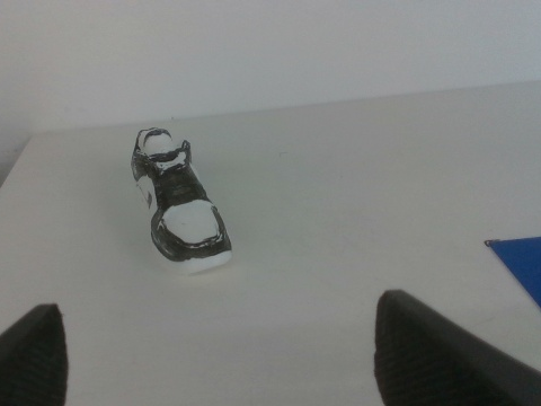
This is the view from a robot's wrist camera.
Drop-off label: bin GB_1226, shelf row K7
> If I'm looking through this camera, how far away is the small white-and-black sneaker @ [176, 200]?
378mm.
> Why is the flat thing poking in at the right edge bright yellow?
It isn't yellow; the flat thing at the right edge is blue.
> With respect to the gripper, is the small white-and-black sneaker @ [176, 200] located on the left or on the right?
Left.
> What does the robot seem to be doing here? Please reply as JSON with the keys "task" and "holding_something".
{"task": "possibly approaching an object on the table to pick it up", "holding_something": false}
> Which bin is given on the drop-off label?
Bin GB_1226
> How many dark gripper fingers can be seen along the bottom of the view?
There are two dark gripper fingers.
